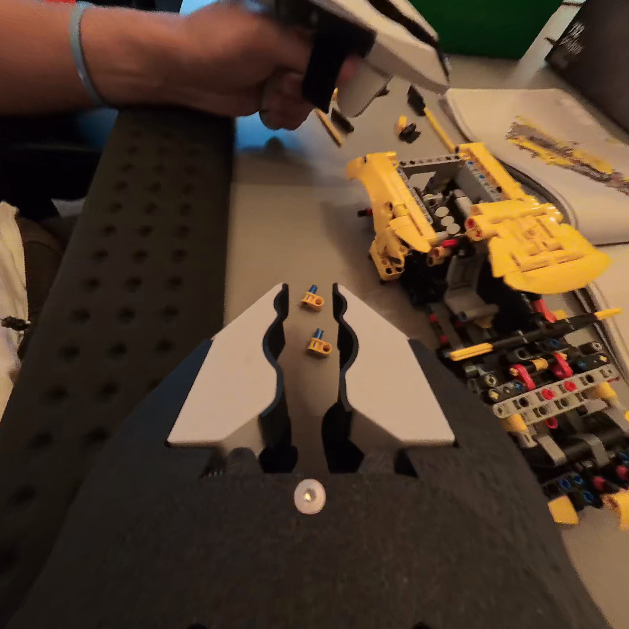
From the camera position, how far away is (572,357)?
16.9cm

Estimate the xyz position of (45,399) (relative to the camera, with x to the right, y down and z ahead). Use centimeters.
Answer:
(-13.3, 4.2, 13.0)

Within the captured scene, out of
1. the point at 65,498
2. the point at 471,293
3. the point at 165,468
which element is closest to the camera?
the point at 165,468

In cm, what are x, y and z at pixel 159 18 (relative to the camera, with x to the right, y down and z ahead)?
(-11.5, -22.0, 19.6)

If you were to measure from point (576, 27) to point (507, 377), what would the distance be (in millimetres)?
522

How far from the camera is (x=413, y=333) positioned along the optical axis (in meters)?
0.19

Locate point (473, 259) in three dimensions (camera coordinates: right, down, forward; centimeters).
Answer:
(10.3, -3.5, 17.1)

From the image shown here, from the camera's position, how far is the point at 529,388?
0.490 feet

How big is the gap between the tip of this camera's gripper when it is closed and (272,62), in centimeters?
17.7

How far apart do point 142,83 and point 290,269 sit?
0.20m

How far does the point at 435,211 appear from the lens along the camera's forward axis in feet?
0.61

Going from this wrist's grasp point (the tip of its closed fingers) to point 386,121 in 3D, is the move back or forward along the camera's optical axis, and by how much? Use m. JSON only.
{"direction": "forward", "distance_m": 0.147}

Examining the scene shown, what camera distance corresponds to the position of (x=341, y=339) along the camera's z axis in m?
0.11

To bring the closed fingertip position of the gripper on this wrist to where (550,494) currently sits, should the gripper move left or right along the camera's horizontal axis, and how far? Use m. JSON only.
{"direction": "right", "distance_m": 0.116}

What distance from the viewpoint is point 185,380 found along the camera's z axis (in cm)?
7.9

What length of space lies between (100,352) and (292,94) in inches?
9.31

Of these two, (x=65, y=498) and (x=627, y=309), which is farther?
(x=627, y=309)

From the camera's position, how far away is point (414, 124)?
0.29 meters

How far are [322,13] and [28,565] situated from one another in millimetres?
303

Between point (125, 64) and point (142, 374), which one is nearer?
point (142, 374)

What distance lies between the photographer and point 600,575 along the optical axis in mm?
137

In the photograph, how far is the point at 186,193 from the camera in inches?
7.81

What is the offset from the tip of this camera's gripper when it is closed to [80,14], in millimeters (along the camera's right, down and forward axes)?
(-175, -210, 46)

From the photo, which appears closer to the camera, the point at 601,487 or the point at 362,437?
the point at 362,437

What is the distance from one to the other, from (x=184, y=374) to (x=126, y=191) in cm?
18.4

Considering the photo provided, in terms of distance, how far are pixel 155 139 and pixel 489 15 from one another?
46.1 centimetres

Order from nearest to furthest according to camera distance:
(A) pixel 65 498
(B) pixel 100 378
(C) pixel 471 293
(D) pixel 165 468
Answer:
1. (D) pixel 165 468
2. (A) pixel 65 498
3. (B) pixel 100 378
4. (C) pixel 471 293
